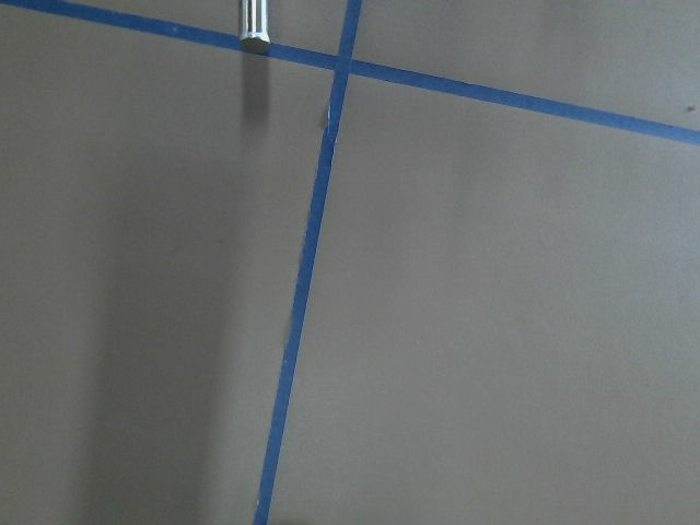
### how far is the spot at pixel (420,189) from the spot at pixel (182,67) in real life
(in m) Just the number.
0.189

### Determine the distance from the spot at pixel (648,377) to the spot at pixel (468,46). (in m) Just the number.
0.286

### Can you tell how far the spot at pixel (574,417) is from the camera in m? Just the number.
0.386

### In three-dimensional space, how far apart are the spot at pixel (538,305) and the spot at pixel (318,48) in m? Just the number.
0.248

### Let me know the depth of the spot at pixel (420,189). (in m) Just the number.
0.370

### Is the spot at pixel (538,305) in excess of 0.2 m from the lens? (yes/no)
yes

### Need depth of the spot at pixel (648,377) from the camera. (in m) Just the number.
0.389

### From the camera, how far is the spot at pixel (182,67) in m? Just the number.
0.354

